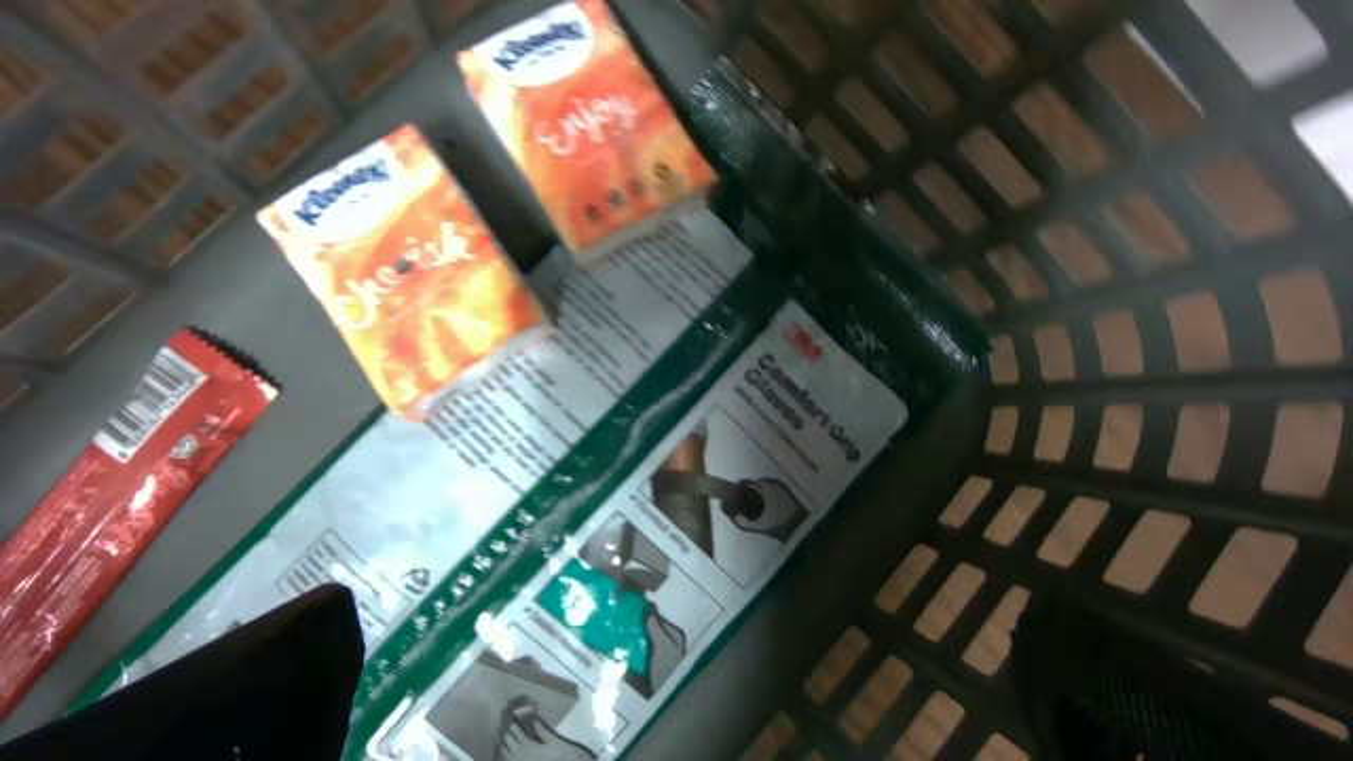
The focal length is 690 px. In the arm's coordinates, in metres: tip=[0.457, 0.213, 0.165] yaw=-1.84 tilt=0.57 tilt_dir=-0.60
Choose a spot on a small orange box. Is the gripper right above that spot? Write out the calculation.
Small orange box: at (383, 235)
Going straight down, the gripper lands at: (596, 517)
Gap right in the image ≈ -0.063 m
Gap up in the image ≈ 0.082 m
Image right, in the arm's axes = (cos(yaw), sin(yaw)) = (cos(-1.84), sin(-1.84)) = (-0.266, -0.964)
Image up, in the arm's axes = (-sin(yaw), cos(yaw)) = (0.964, -0.266)
Move = gap right · image right + gap up · image up = -0.063 · (-0.266, -0.964) + 0.082 · (0.964, -0.266) = (0.096, 0.039) m
Target = tip + move = (0.457, 0.213) + (0.096, 0.039) = (0.553, 0.252) m
Distance to move = √(0.096² + 0.039²) = 0.104 m
Lined up (within 0.02 m)? 0.104 ≥ 0.02, so no
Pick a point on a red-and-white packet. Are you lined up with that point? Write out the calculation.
Red-and-white packet: at (72, 550)
Going straight down, the gripper lands at: (596, 517)
Gap right in the image ≈ -0.150 m
Gap up in the image ≈ -0.008 m
Image right, in the arm's axes = (cos(yaw), sin(yaw)) = (cos(-1.84), sin(-1.84)) = (-0.266, -0.964)
Image up, in the arm's axes = (-sin(yaw), cos(yaw)) = (0.964, -0.266)
Move = gap right · image right + gap up · image up = -0.150 · (-0.266, -0.964) + (-0.008) · (0.964, -0.266) = (0.032, 0.147) m
Target = tip + move = (0.457, 0.213) + (0.032, 0.147) = (0.489, 0.360) m
Distance to move = √(0.032² + 0.147²) = 0.150 m
Lined up (within 0.02 m)? 0.150 ≥ 0.02, so no
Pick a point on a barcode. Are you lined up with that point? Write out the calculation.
Barcode: at (172, 379)
Going straight down, the gripper lands at: (596, 517)
Gap right in the image ≈ -0.127 m
Gap up in the image ≈ 0.042 m
Image right, in the arm's axes = (cos(yaw), sin(yaw)) = (cos(-1.84), sin(-1.84)) = (-0.266, -0.964)
Image up, in the arm's axes = (-sin(yaw), cos(yaw)) = (0.964, -0.266)
Move = gap right · image right + gap up · image up = -0.127 · (-0.266, -0.964) + 0.042 · (0.964, -0.266) = (0.074, 0.111) m
Target = tip + move = (0.457, 0.213) + (0.074, 0.111) = (0.531, 0.324) m
Distance to move = √(0.074² + 0.111²) = 0.133 m
Lined up (within 0.02 m)? 0.133 ≥ 0.02, so no
